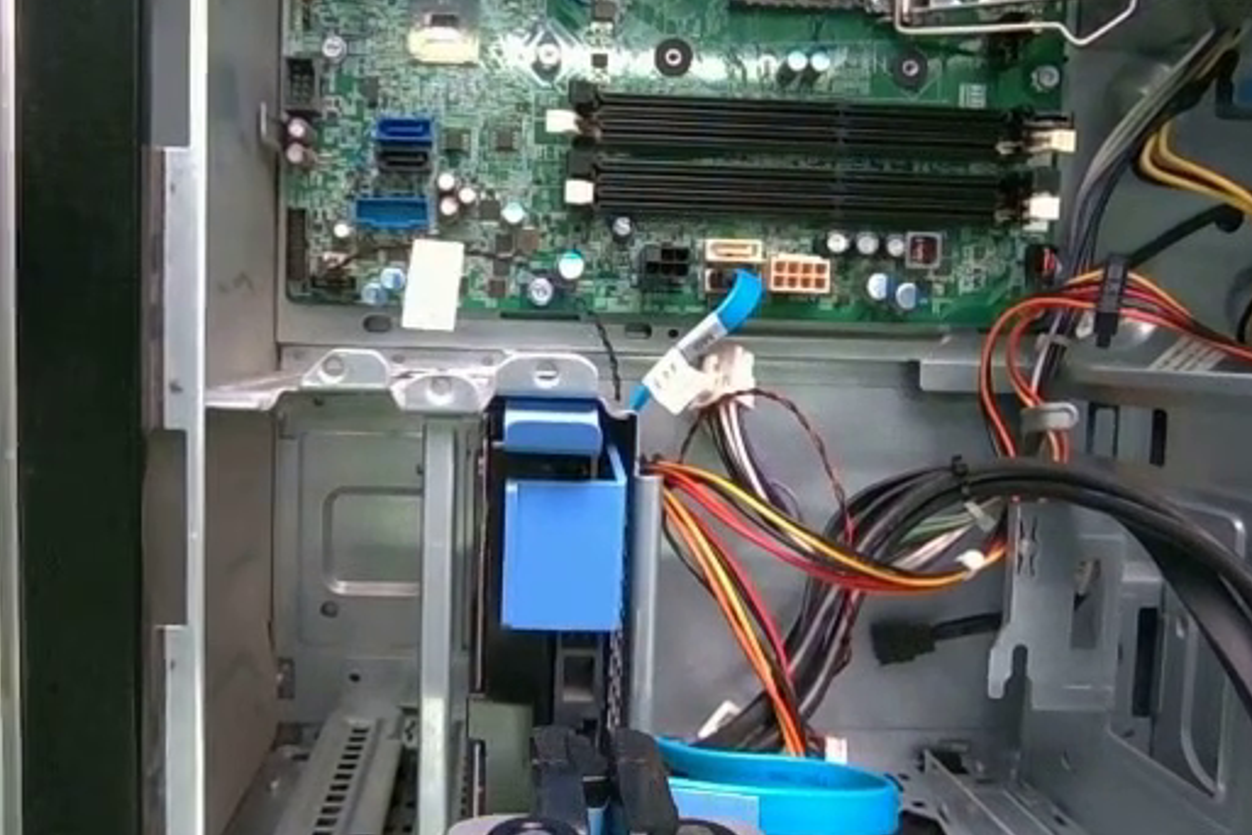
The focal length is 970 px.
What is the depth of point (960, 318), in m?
0.31
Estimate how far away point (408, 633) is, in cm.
32.3
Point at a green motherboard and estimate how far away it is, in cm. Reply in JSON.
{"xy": [572, 18], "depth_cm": 29.8}
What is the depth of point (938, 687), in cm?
33.1
